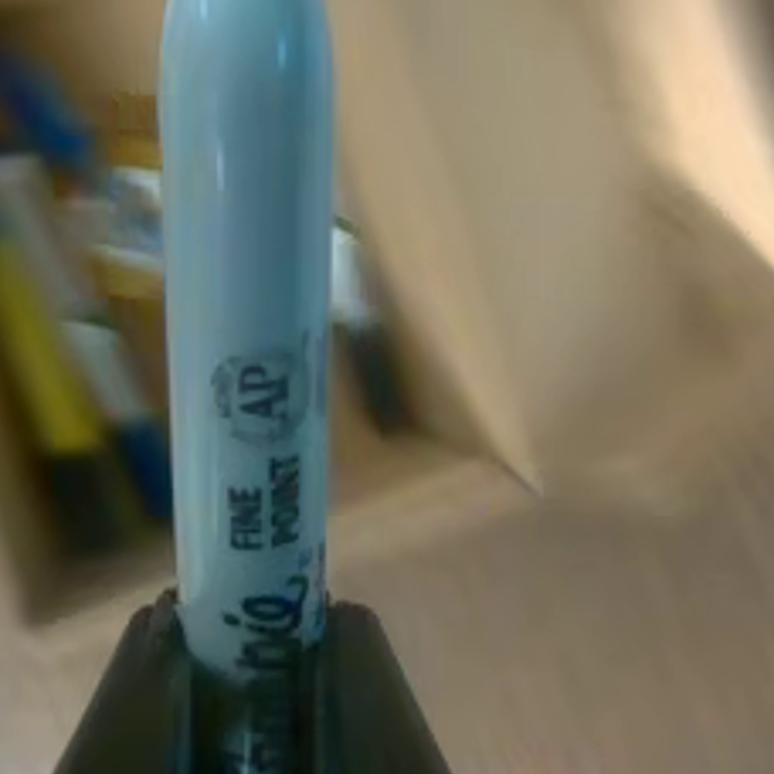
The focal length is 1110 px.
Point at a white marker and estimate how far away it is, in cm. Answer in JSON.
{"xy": [246, 59], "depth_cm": 7.2}
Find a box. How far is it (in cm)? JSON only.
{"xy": [592, 229], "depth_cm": 34.0}
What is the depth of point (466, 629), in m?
0.39
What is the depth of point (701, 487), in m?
0.40
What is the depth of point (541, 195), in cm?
32.2
